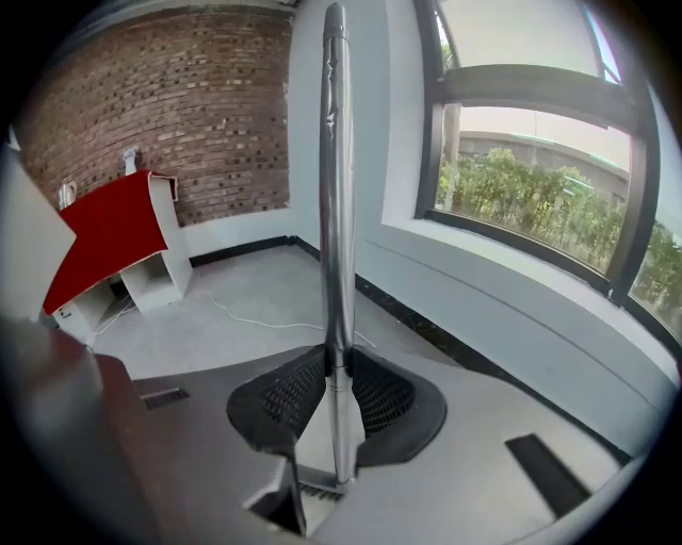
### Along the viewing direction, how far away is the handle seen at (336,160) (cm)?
Approx. 8.8 cm

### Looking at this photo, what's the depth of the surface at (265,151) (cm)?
Approx. 108.8 cm

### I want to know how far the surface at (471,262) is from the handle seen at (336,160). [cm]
Approx. 46.0 cm

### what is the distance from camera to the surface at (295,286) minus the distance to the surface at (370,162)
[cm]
Approx. 31.1 cm

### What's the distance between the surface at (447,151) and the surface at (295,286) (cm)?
Approx. 102.4 cm

